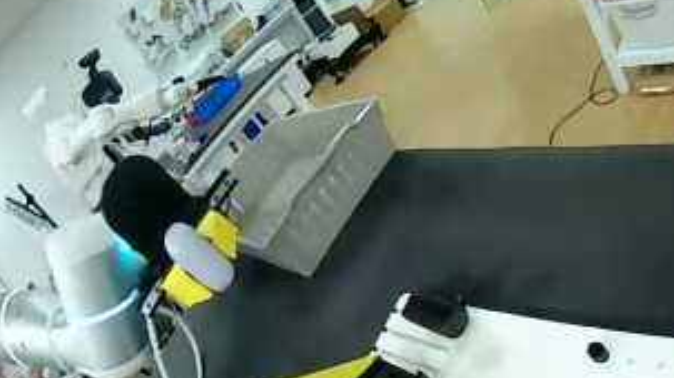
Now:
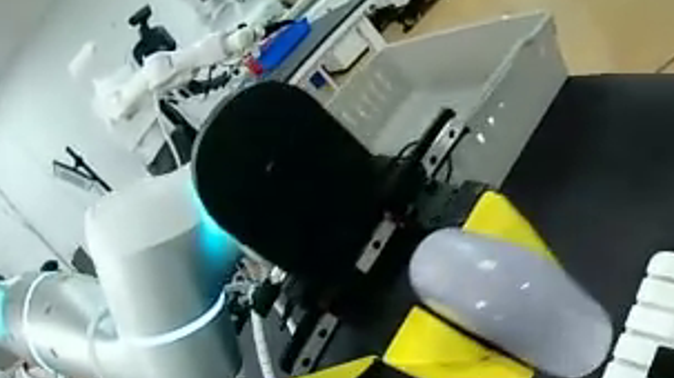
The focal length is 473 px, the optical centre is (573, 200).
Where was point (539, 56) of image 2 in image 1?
[365, 137]
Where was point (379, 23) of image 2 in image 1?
[313, 74]
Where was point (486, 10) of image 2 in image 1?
[411, 64]
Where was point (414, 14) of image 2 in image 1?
[346, 66]
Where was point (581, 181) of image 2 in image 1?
[379, 239]
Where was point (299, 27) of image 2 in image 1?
[229, 83]
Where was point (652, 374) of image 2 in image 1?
hidden
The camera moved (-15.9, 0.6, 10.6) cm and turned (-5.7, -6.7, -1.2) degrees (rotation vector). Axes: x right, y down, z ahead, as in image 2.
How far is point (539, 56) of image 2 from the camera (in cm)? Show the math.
Same point in image 1: (365, 137)
Lens distortion: too large to triangulate
Depth by eye: about 45.7 cm
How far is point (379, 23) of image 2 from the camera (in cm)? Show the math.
Same point in image 1: (313, 74)
Lens distortion: too large to triangulate
Depth by eye: about 362.8 cm
